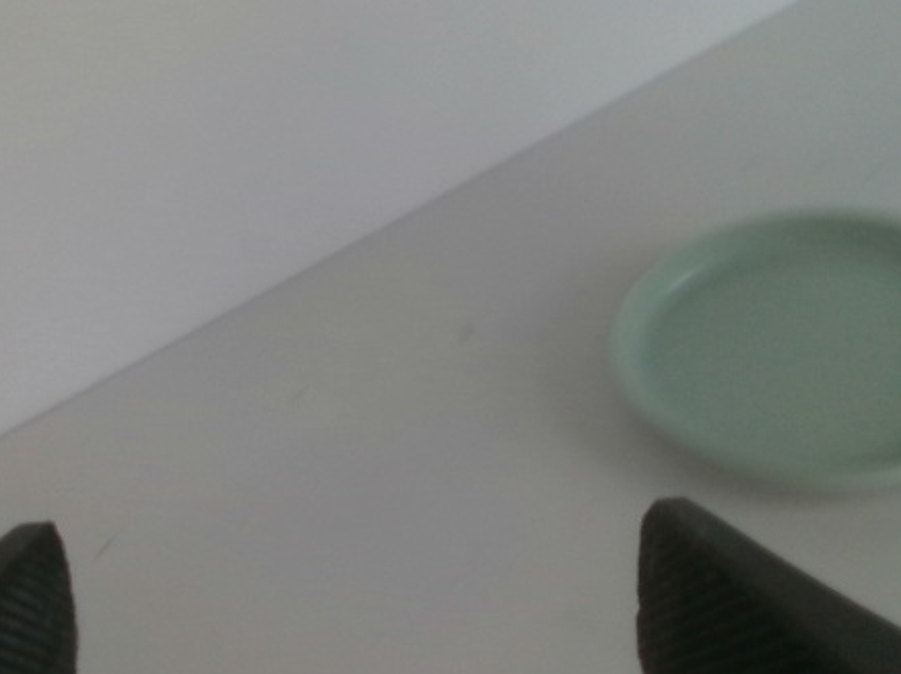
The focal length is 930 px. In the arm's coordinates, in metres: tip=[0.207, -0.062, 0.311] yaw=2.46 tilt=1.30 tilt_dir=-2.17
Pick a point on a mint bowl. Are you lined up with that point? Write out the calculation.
Mint bowl: pixel (809, 341)
Spot straight below the gripper: below the picture
Gap right in the picture ~ 0.163 m
Gap up in the picture ~ 0.296 m
Picture right, in the arm's axes = (cos(yaw), sin(yaw)) = (cos(2.46), sin(2.46)) = (-0.777, 0.630)
Picture up, in the arm's axes = (-sin(yaw), cos(yaw)) = (-0.630, -0.777)
Move = gap right * picture right + gap up * picture up = 0.163 * (-0.777, 0.630) + 0.296 * (-0.630, -0.777) = (-0.313, -0.127) m
New position = tip + move = (0.207, -0.062) + (-0.313, -0.127) = (-0.106, -0.189) m
Distance to move = sqrt((-0.313)**2 + (-0.127)**2) = 0.338 m
Lined up (within 0.02 m)? 0.338 >= 0.02, so no
